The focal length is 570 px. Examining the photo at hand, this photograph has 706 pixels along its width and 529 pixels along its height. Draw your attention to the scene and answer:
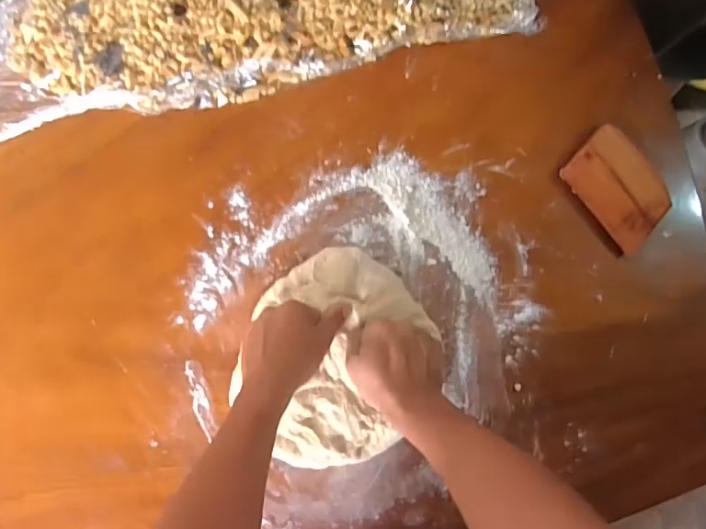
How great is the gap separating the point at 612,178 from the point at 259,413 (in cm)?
48.7

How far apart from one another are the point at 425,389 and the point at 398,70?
0.367 metres

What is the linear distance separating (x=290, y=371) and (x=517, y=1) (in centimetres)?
50.9

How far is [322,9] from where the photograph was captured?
60.0 cm

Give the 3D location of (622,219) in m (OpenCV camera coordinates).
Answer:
(0.323, -0.066, 0.628)

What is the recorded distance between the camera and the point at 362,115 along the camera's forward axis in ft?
2.085

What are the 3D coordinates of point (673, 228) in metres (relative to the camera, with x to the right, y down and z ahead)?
(0.409, -0.064, 0.644)

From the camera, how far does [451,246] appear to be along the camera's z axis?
0.627 metres

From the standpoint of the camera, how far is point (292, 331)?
51.3cm

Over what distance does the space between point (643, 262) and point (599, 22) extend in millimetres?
325

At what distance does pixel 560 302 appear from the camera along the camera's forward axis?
0.637 metres

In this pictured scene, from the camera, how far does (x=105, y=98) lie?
1.977 ft

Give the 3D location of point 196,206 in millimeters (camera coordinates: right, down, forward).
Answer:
(-175, -69, 621)

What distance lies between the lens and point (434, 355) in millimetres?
557

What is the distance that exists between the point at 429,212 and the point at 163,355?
338 millimetres

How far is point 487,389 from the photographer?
0.621 meters

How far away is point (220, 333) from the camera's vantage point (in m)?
0.613

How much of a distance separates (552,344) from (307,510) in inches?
13.68

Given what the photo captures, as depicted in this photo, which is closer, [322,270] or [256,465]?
[256,465]
